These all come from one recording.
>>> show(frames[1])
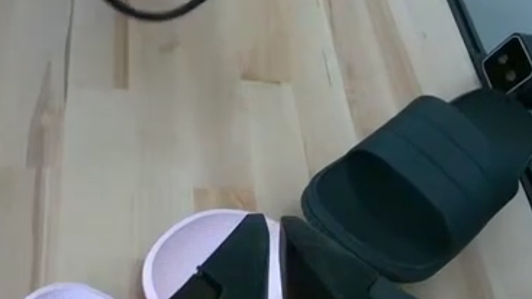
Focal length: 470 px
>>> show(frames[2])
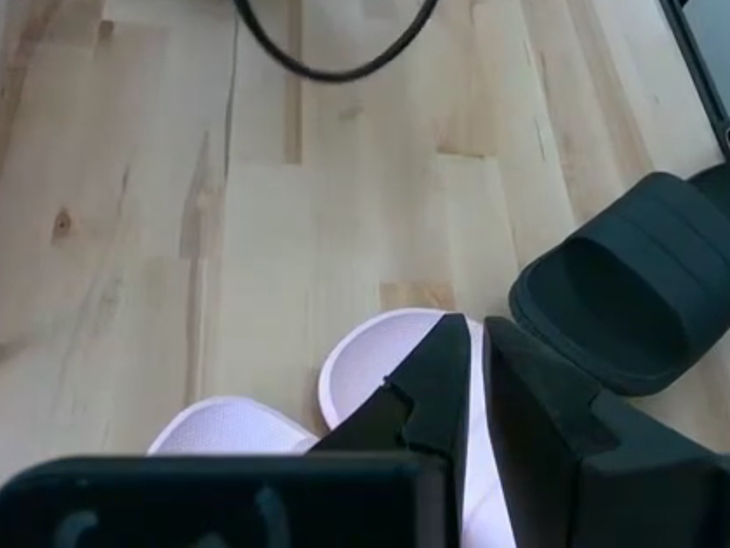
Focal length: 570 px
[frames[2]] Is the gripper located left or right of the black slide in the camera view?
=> left
